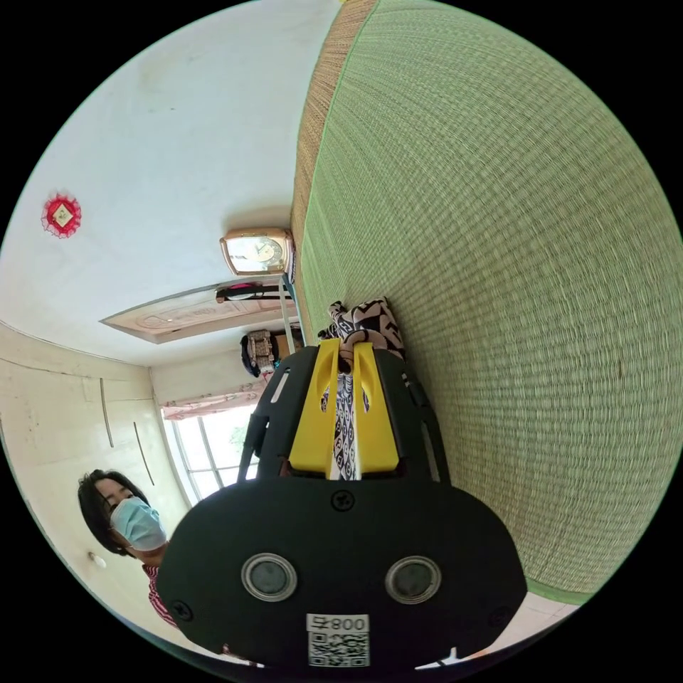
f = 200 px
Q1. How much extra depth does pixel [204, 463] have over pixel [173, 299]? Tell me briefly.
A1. Just about 162.6 centimeters.

